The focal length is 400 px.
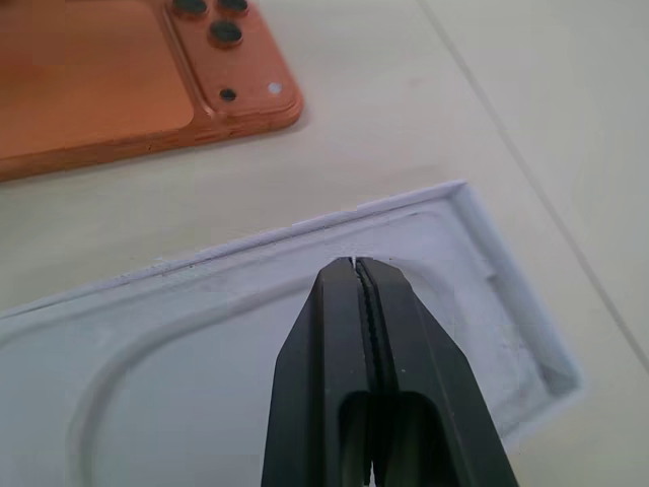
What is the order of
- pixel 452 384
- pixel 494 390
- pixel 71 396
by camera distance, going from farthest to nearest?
pixel 494 390 > pixel 71 396 > pixel 452 384

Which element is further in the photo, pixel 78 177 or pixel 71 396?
pixel 78 177

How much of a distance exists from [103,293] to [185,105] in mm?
88

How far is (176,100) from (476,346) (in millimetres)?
159

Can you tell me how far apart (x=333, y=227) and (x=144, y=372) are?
8.2 centimetres

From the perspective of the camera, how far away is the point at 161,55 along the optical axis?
175 millimetres

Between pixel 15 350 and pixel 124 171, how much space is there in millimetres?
79

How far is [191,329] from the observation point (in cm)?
12.2

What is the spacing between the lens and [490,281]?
0.575 feet

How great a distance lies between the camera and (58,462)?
0.331 ft

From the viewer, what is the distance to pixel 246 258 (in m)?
0.145

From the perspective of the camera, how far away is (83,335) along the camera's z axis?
11.3 centimetres

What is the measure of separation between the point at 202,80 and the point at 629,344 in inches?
9.61

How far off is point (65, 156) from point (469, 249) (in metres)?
0.167

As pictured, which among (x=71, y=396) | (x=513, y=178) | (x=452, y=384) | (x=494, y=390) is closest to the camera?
(x=452, y=384)

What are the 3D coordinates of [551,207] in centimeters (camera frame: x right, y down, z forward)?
(13.6, -2.1, 23.3)

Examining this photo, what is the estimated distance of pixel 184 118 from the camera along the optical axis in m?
0.165

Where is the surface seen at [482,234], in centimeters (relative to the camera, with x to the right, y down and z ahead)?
(7.5, -0.4, 18.4)

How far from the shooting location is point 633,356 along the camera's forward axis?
0.648 ft

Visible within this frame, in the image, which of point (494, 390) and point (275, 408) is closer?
point (275, 408)

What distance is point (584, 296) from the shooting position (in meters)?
0.207

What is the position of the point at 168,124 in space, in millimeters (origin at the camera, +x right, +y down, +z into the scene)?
(-61, -48, 162)

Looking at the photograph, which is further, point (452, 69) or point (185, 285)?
point (452, 69)
